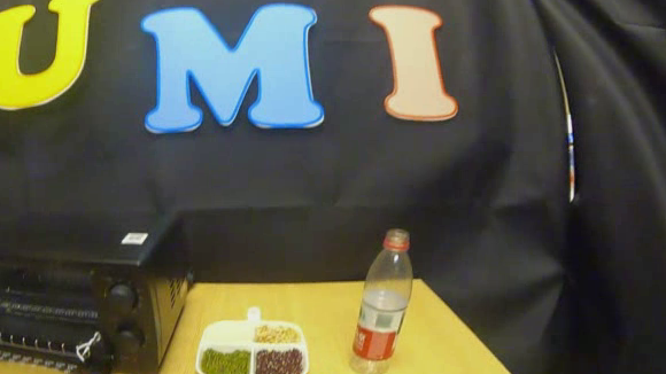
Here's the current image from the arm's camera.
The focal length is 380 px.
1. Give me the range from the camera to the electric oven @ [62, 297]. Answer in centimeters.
46
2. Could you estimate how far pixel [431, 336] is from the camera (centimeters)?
56
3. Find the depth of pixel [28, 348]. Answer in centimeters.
31
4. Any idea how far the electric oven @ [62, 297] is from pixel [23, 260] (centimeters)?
19
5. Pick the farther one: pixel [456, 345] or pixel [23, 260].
pixel [456, 345]
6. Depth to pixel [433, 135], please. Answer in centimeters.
73
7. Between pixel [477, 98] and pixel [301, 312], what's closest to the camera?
pixel [301, 312]
